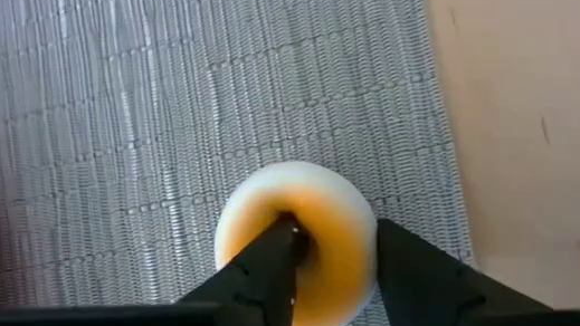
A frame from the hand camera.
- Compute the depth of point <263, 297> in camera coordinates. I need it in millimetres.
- 61 mm
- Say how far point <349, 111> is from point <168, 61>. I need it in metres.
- 0.068 m
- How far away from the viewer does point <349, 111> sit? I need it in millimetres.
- 121 mm
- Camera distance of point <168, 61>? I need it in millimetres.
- 134 mm
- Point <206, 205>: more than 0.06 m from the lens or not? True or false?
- True
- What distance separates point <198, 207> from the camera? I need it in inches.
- 5.0 in
